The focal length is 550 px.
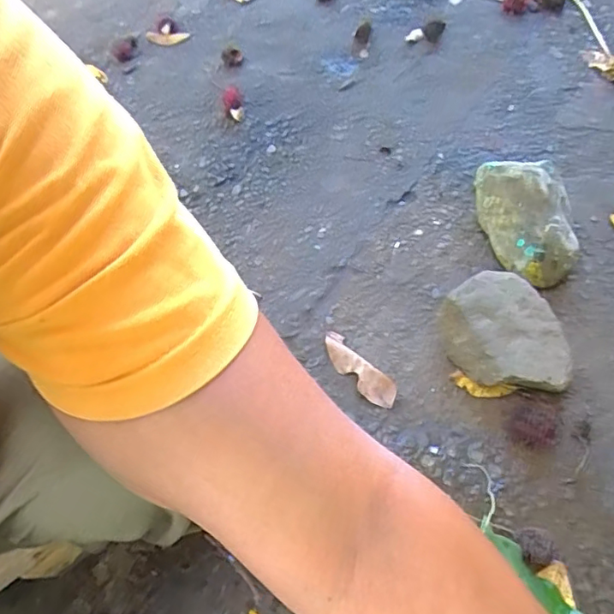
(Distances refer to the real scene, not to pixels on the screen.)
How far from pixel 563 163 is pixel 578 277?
24.0cm

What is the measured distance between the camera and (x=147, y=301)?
18.4 cm

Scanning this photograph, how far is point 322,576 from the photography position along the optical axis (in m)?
0.20

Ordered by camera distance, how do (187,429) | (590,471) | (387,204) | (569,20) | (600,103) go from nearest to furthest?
(187,429) < (590,471) < (387,204) < (600,103) < (569,20)

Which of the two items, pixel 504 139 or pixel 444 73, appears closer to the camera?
pixel 504 139

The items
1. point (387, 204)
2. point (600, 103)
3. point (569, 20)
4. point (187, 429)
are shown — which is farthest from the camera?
point (569, 20)

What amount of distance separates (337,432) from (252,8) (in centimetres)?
120.2

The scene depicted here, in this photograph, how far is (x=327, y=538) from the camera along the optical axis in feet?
0.65

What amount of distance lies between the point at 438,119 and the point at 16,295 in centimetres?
91.8

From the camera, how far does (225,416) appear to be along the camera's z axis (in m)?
0.19

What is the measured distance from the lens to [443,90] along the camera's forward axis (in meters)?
1.02

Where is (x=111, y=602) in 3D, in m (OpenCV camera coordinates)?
(-0.208, 0.316, 0.589)

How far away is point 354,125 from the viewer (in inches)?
38.34

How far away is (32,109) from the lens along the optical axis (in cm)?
16.8

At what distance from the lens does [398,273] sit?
0.80 m

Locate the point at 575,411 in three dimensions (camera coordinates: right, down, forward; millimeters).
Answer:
(332, 129, 676)

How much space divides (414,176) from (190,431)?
2.567 ft

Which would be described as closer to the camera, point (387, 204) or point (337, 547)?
point (337, 547)

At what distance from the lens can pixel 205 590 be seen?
59.0cm

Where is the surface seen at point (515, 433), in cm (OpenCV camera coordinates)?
(25.3, 15.4, 66.4)

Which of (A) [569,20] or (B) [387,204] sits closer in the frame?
(B) [387,204]

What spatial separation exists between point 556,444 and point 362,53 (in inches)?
32.04

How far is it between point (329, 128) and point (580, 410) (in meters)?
0.61
